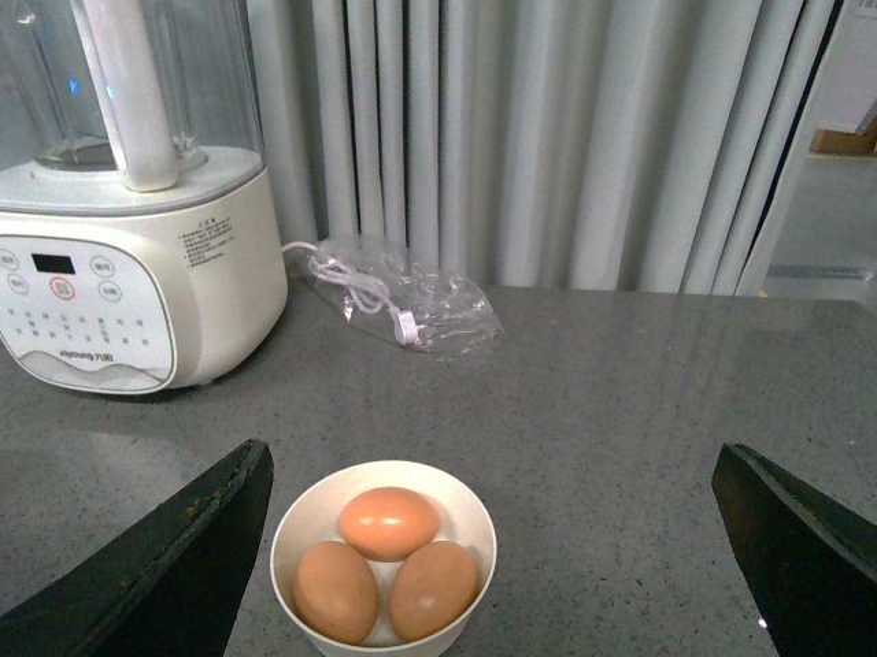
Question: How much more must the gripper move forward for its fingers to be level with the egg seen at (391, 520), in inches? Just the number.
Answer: 5.4

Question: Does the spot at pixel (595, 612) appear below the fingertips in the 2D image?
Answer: yes

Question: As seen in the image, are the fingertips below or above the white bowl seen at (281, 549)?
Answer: above

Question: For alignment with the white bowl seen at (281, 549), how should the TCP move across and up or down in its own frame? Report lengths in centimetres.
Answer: 9.2 to the left, 17.2 down

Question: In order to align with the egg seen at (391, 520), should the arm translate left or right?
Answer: left

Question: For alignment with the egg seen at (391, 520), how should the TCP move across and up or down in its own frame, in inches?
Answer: 1.4 to the left, 6.8 down

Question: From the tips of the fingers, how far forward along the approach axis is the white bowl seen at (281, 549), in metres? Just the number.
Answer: 0.116

